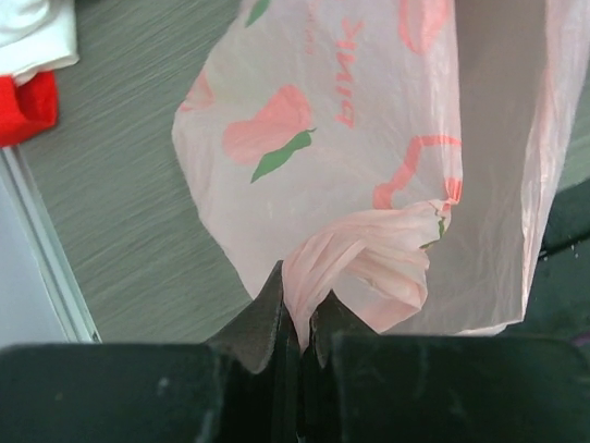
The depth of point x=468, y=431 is 0.03m.
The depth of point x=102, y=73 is 0.42m.
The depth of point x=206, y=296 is 0.40m.
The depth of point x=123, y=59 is 0.42m.
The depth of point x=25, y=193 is 0.45m.
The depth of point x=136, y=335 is 0.41m.
